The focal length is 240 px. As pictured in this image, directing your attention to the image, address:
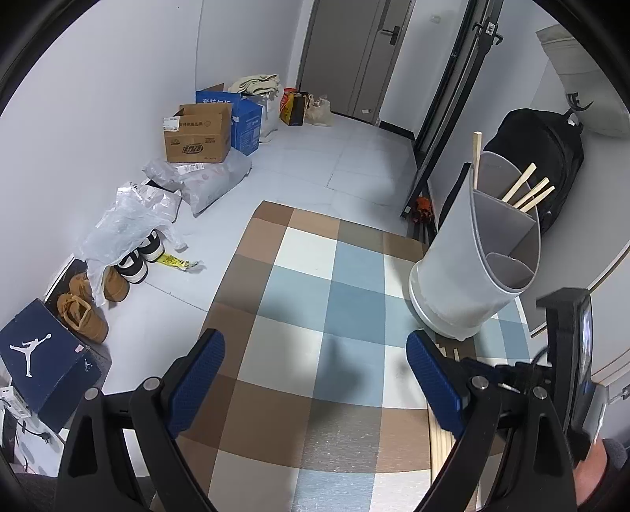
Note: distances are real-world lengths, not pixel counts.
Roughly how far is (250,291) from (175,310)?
526mm

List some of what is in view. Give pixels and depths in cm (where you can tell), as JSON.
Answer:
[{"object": "black backpack", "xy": [540, 158]}, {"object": "checked mat", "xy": [315, 276], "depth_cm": 26.0}, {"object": "grey divided utensil holder", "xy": [465, 284], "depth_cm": 18.5}, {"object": "dark shoe box", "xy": [43, 355]}]

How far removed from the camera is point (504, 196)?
0.190 meters

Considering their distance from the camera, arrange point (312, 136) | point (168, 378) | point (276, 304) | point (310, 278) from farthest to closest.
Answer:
point (312, 136)
point (310, 278)
point (276, 304)
point (168, 378)

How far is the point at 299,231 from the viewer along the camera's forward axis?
297mm

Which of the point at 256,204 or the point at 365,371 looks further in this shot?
the point at 256,204

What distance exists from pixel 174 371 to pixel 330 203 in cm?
104.4

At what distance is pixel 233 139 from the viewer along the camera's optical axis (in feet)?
3.321

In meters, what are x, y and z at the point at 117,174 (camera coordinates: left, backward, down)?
(0.730, -0.627, -0.348)

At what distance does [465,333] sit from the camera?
223 millimetres

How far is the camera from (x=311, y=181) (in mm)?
1145

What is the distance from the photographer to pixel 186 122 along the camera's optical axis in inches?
28.12

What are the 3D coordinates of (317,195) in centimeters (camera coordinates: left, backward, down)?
(-1.1, -107.5, -33.1)

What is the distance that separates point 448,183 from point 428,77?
4.783ft

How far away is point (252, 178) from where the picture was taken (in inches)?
42.18

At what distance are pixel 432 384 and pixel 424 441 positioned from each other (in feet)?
0.495

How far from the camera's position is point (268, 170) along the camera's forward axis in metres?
1.140

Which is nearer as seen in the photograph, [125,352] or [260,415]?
[260,415]
